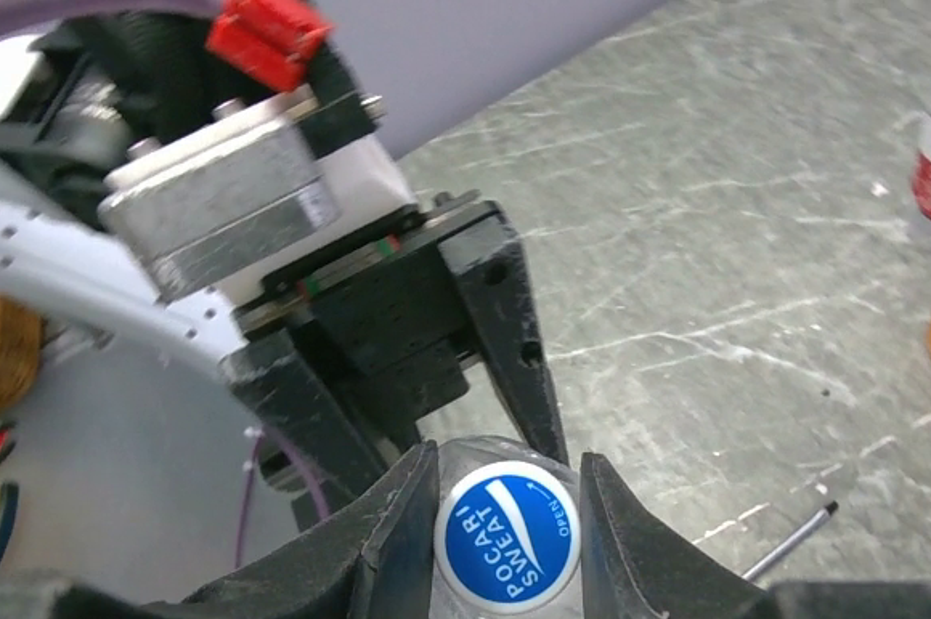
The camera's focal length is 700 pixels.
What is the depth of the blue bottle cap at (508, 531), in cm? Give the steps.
True size: about 2.9 cm
Endpoints: (508, 461), (508, 613)
Size in pixels = 613 - 461 = 152 px
Distance from the camera = focal length * true size / size in pixels = 700 * 2.9 / 152 = 13.4 cm
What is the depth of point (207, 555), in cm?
61.1
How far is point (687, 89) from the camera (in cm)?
67.3
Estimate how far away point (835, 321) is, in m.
0.534
